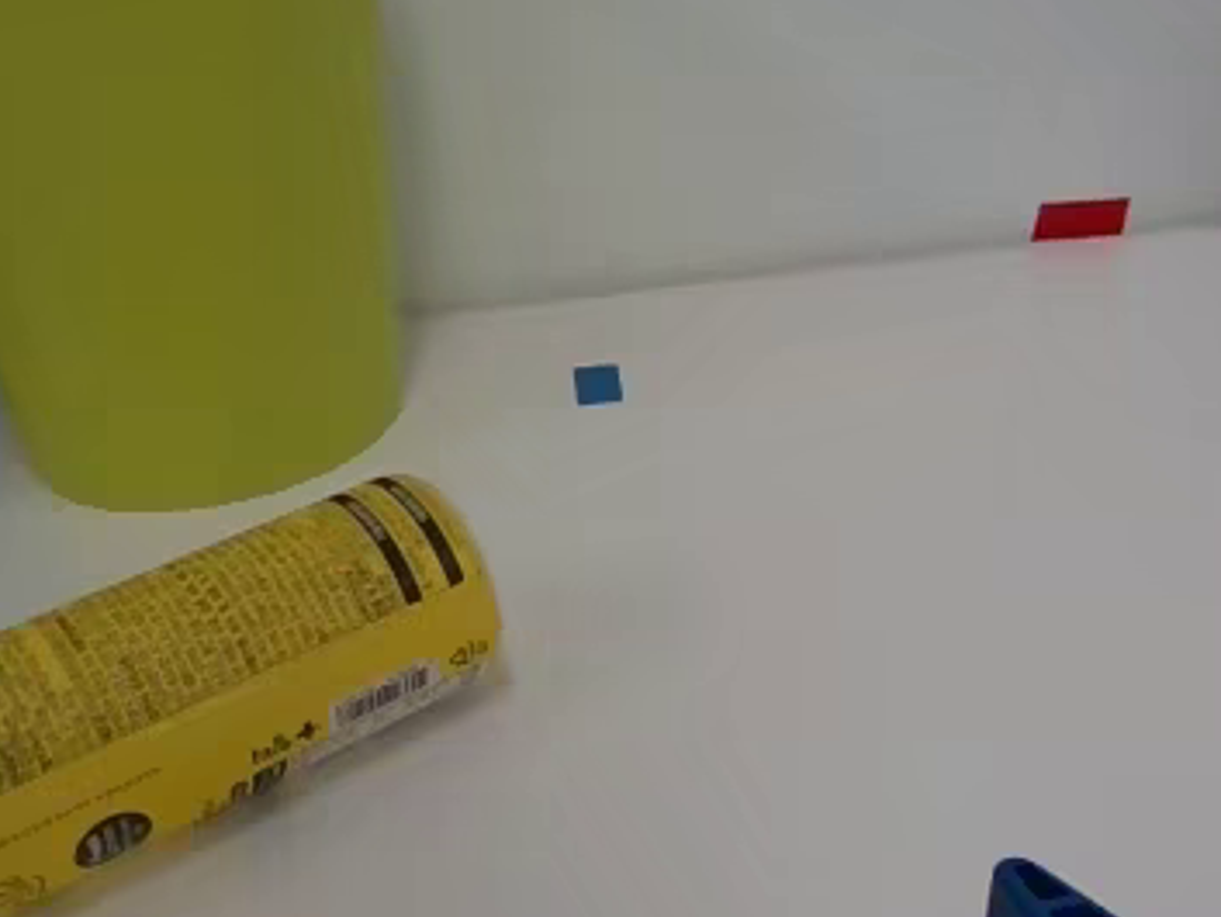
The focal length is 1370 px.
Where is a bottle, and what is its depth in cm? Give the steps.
Position in the image: (12, 769)
Edges: (22, 624), (121, 857)
Size in pixels = √((121 - 22)² + (857 - 624)²) = 253 px
True size ≈ 6.1 cm
Distance from the camera = focal length · true size / size in pixels = 1370 · 6.1 / 253 = 33.0 cm
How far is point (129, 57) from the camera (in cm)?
41.4
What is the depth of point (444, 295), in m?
0.659
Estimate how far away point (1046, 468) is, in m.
0.467
